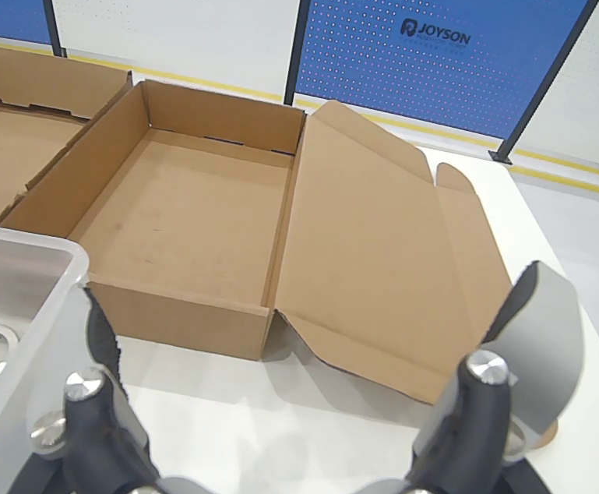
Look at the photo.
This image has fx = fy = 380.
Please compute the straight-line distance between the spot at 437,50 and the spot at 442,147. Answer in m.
~0.6m
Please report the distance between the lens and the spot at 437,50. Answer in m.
~2.1m
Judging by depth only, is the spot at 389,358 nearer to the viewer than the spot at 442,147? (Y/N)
Y
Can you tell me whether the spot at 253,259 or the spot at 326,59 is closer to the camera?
the spot at 253,259
